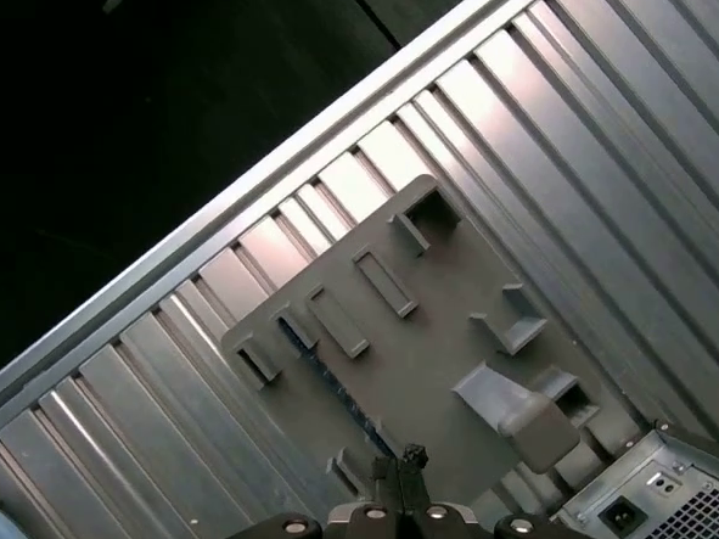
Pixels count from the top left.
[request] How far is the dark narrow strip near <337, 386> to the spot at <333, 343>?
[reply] 32 mm
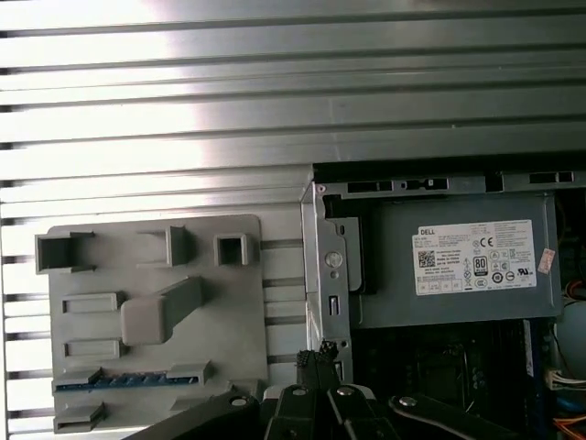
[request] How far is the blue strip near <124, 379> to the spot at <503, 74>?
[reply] 505 mm
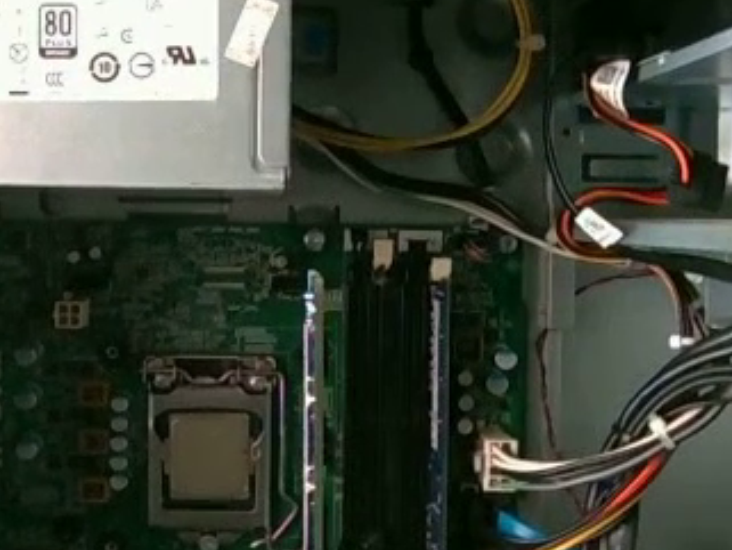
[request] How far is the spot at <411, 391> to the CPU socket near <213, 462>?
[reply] 78 mm
